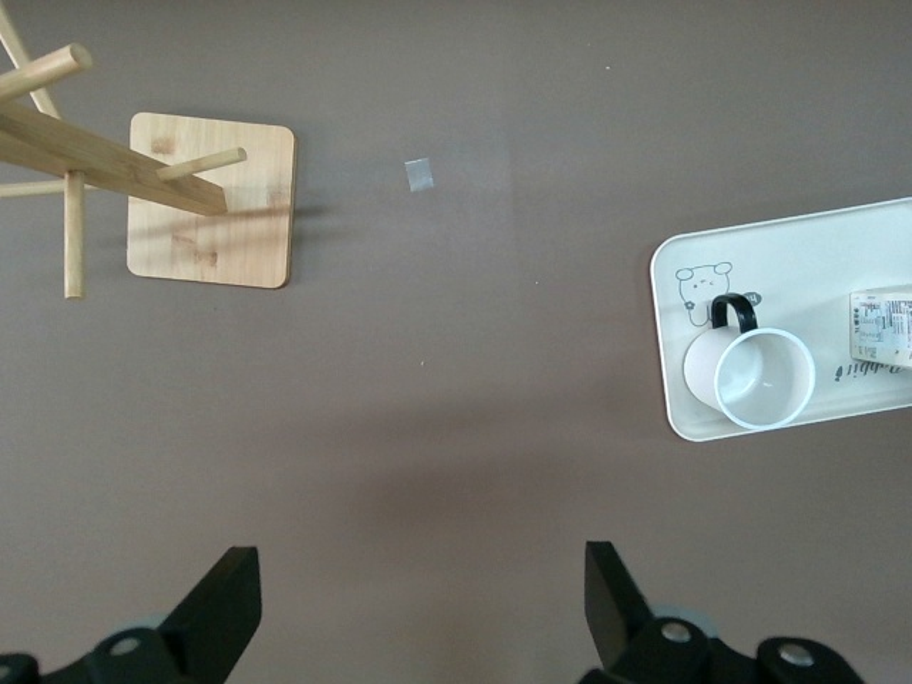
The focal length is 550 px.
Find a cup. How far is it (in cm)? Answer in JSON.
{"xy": [748, 371], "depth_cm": 58.5}
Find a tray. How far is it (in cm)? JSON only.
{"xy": [800, 267], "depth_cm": 57.2}
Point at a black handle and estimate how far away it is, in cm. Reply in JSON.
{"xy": [738, 302], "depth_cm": 51.2}
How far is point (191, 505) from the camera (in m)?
0.594
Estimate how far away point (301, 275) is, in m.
0.568
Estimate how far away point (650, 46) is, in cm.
54.6
